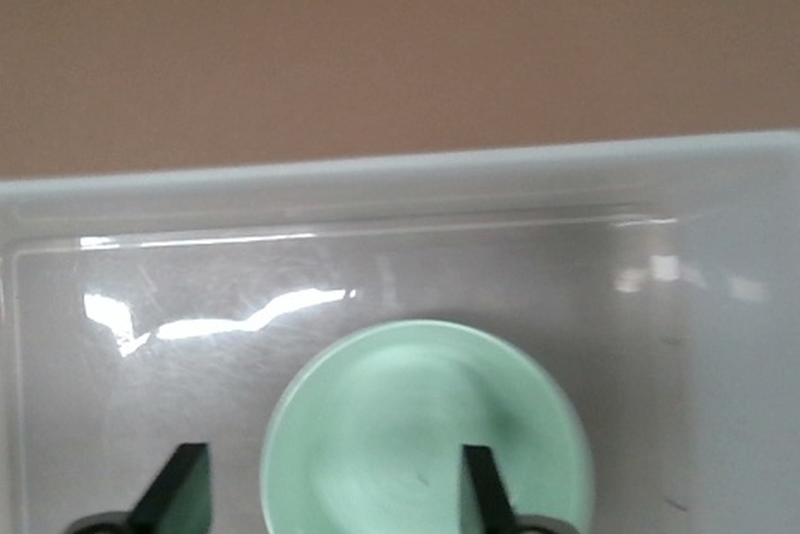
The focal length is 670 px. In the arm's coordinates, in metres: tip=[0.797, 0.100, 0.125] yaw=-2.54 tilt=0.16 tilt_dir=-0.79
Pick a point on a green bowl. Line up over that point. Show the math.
Green bowl: at (375, 419)
Spot straight below the gripper: (359, 416)
Error right in the picture ≈ 0.006 m
Error up in the picture ≈ -0.002 m
Picture right, in the arm's axes = (cos(yaw), sin(yaw)) = (cos(-2.54), sin(-2.54)) = (-0.824, -0.566)
Picture up, in the arm's axes = (-sin(yaw), cos(yaw)) = (0.566, -0.824)
Move = error right × picture right + error up × picture up = 0.006 × (-0.824, -0.566) + (-0.002) × (0.566, -0.824) = (-0.006, -0.002) m
Target = tip + move = (0.797, 0.100) + (-0.006, -0.002) = (0.791, 0.098) m
Distance to move = √((-0.006)² + (-0.002)²) = 0.006 m
Lined up to begin with (within 0.02 m)? 0.006 < 0.02, so yes
